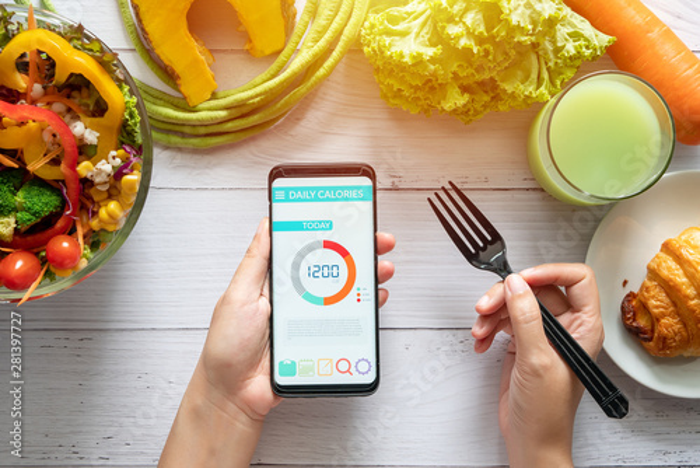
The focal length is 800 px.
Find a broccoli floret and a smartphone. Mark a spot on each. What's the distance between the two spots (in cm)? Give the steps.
Broccoli floret: at (37, 202), depth ~ 46.9 cm
Smartphone: at (324, 280), depth ~ 50.5 cm
Offset in the image plane ~ 17.5 cm
Depth offset = 50.5 - 46.9 = 3.6 cm
Straight-line distance = sqrt(offset in the image plane**2 + depth offset**2) = sqrt(17.5**2 + 3.6**2) = 17.9 cm
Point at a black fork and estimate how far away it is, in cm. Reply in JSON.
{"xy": [496, 261], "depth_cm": 52.7}
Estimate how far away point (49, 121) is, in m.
0.462
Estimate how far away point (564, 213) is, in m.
0.567
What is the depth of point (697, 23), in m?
0.563
